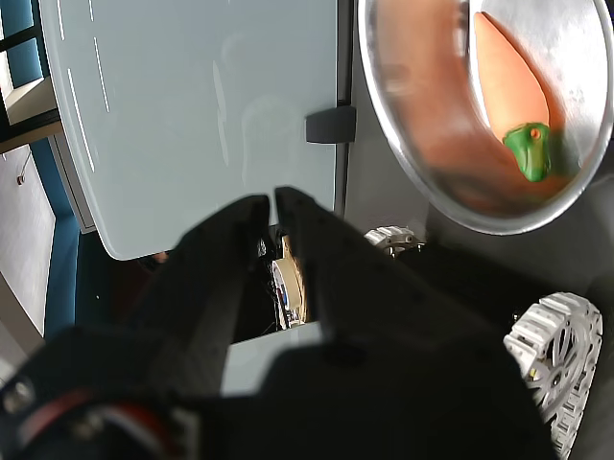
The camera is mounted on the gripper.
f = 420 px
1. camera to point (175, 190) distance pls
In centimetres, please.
It's roughly 55.1 centimetres from the lens.
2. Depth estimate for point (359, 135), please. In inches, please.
It's about 21.8 inches away.
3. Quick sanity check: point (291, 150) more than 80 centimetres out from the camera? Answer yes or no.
no
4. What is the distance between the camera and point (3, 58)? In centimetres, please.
Maybe 255.7 centimetres.
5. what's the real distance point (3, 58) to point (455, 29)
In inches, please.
Close to 151.1 inches.
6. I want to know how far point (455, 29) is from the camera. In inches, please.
Close to 11.0 inches.
